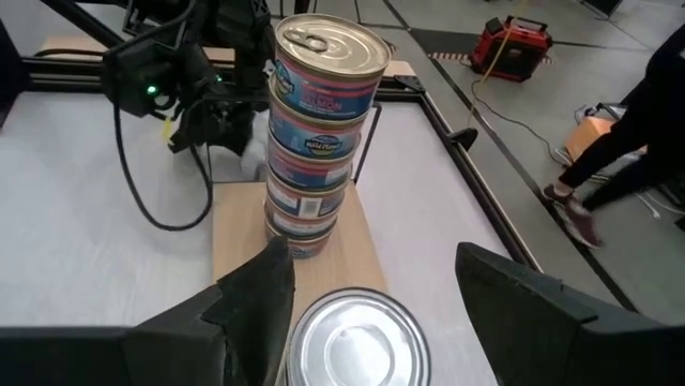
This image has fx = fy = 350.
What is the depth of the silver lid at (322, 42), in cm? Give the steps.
Actual size ~ 8.7 cm
Endpoints: (277, 29), (389, 61)
Size in pixels = sqrt((389 - 277)**2 + (61 - 29)**2) = 116 px
Depth = focal length * actual size / size in pixels = 350 * 8.7 / 116 = 26.2 cm
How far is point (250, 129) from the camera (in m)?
0.490
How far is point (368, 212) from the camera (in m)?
0.547
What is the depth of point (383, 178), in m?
0.604
